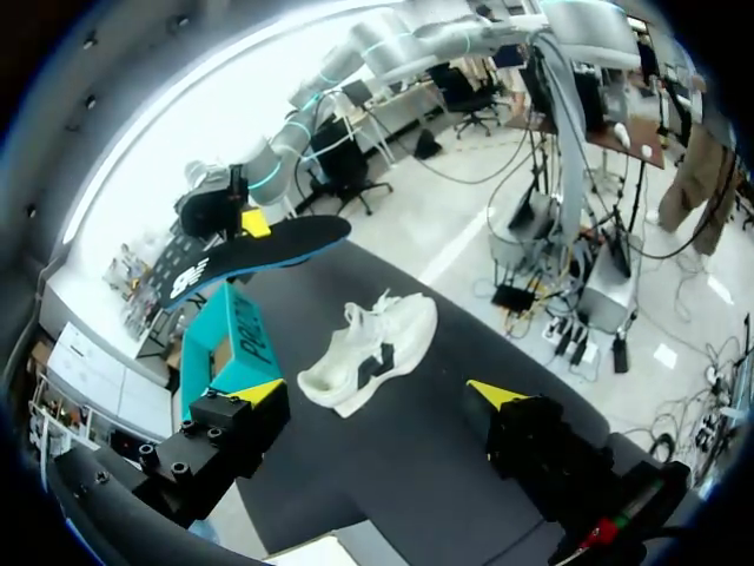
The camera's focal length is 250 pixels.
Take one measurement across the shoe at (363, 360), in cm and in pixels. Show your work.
Physical size ≈ 25.3 cm
Edge pixels: (332, 407), (409, 295)
Size in the image = √((409 − 332)² + (407 − 295)²) = 136 px
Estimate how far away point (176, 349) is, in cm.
241.3
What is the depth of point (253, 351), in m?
0.55
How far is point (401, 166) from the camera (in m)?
2.77
